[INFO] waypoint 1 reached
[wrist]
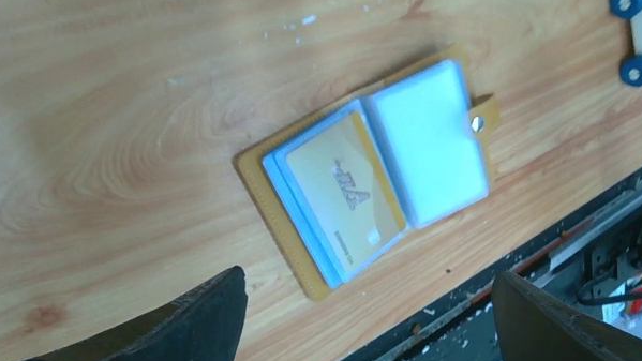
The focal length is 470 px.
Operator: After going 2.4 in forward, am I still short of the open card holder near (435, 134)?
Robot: Yes
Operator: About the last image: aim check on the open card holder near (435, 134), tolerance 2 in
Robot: No
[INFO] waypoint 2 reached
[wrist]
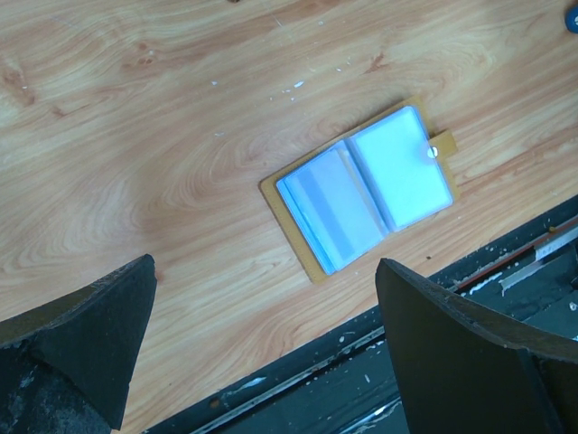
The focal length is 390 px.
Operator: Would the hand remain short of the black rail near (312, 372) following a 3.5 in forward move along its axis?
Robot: No
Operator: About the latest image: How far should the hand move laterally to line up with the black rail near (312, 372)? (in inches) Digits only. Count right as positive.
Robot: 1.7
